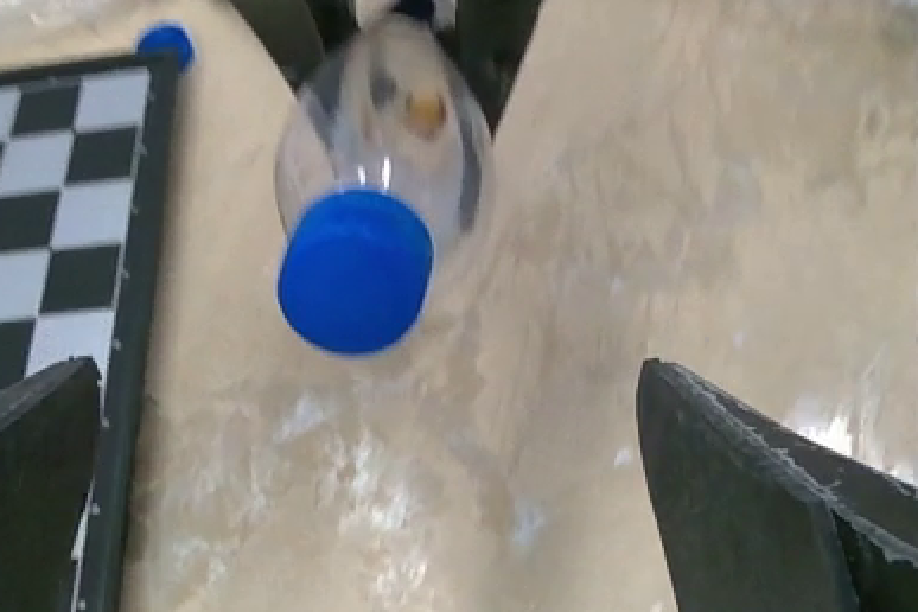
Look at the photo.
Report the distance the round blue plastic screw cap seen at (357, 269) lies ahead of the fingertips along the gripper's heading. 1.3 inches
